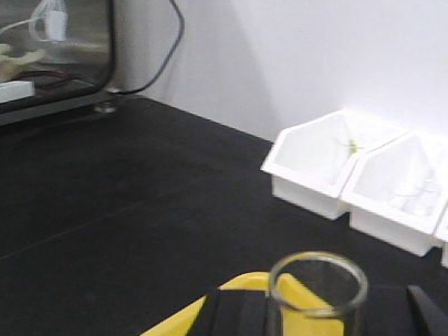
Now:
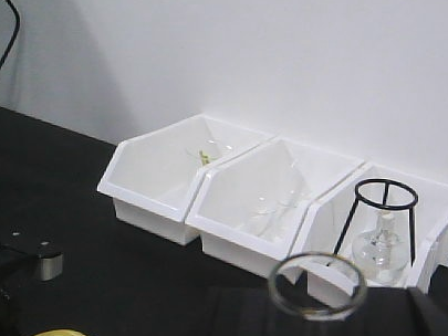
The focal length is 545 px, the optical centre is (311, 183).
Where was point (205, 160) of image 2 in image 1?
[353, 148]
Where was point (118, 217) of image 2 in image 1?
[274, 193]
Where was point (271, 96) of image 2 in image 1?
[409, 96]
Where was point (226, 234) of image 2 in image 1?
[377, 210]
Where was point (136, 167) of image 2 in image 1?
[292, 151]
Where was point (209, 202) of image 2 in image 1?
[360, 183]
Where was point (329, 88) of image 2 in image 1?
out of view
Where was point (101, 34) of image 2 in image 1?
[256, 39]
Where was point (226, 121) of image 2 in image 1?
[363, 117]
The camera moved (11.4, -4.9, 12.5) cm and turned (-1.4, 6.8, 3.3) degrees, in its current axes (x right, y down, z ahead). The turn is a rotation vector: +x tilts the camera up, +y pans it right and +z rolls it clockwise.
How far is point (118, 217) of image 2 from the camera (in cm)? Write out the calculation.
In image 1: (274, 193)
Lens distortion: small
Corrected for the turn = (274, 193) rotated by (1.4, -6.8, -3.3) degrees = (208, 184)
Parallax in x = 208 − 118 = 90 px
Pixels from centre = 208 − 311 = -103 px
Depth = (focal length × move right − pixels from centre × move ahead) ÷ parallax = (545 × 11.4 − (-103) × 12.5) ÷ 90 = (6213 − (-1287.5)) ÷ 90 = 7500.5 ÷ 90 = 83.3 cm
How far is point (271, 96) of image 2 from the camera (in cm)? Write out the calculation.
In image 1: (409, 96)
Lens distortion: small
Corrected for the turn = (409, 96) rotated by (1.4, -6.8, -3.3) degrees = (338, 80)
Parallax in x = 338 − 271 = 67 px
Pixels from centre = 338 − 311 = 27 px
Depth = (focal length × move right − pixels from centre × move ahead) ÷ parallax = (545 × 11.4 − 27 × 12.5) ÷ 67 = (6213 − 337.5) ÷ 67 = 5875.5 ÷ 67 = 87.7 cm
